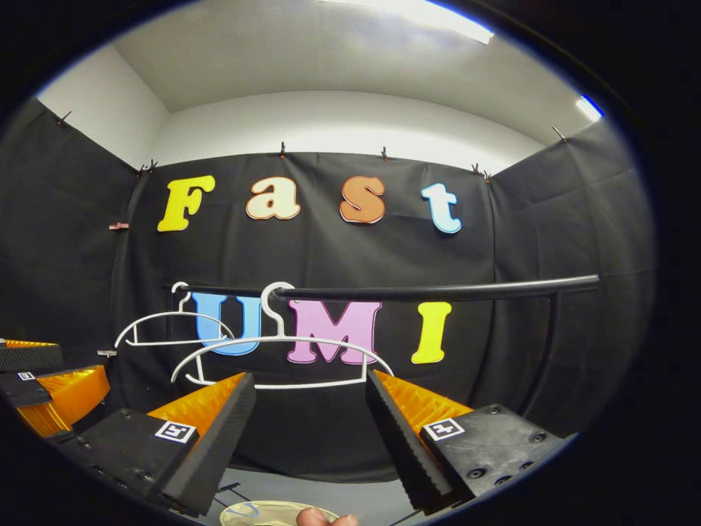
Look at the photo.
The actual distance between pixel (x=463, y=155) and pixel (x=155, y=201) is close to 186.8 centimeters.
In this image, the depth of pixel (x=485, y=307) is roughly 96.6 centimeters.
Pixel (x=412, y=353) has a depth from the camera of 85.7 centimeters.
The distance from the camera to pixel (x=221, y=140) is 105.6 centimeters.
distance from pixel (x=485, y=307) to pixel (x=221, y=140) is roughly 176.2 centimeters
